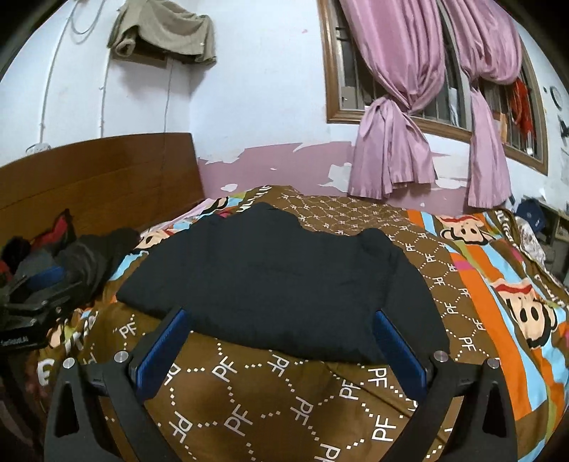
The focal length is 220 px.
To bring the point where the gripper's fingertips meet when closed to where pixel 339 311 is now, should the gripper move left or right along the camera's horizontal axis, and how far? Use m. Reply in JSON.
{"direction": "right", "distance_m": 0.076}

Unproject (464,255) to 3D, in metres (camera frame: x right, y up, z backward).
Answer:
(0.683, -0.031, -0.598)

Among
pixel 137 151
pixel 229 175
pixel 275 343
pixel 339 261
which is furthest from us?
pixel 229 175

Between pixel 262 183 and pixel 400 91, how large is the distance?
1.015 metres

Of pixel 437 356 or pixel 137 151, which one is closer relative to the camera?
pixel 437 356

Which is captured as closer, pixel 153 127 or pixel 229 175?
pixel 153 127

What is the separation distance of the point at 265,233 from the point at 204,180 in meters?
1.247

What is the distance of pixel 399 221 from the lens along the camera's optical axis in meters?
0.666

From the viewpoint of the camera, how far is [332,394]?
0.224 metres

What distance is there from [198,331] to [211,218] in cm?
28.4

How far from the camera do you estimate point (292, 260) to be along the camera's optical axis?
12.66 inches

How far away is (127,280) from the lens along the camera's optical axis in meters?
0.324

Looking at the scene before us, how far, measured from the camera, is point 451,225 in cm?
83.3

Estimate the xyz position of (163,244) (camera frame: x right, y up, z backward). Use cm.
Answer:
(-23.8, 0.5, -39.9)

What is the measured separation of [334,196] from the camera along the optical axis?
110.7 cm

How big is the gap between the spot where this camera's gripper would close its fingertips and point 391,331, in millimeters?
66

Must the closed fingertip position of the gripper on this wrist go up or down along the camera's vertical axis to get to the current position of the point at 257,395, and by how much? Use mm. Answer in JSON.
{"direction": "down", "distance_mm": 135}

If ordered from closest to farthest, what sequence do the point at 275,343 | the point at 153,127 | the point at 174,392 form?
the point at 174,392
the point at 275,343
the point at 153,127

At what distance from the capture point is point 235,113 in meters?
1.159

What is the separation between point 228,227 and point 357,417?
13.88 inches

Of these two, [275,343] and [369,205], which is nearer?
[275,343]

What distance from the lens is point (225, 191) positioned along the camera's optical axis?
55.16 inches

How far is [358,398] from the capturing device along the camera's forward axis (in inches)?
8.25

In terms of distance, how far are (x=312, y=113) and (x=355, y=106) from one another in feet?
0.883

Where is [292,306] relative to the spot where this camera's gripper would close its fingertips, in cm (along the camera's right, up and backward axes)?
(1.4, -3.9, -14.3)

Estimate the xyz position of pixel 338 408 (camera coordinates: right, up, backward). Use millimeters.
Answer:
(69, -193, -203)

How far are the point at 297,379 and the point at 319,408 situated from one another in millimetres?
51
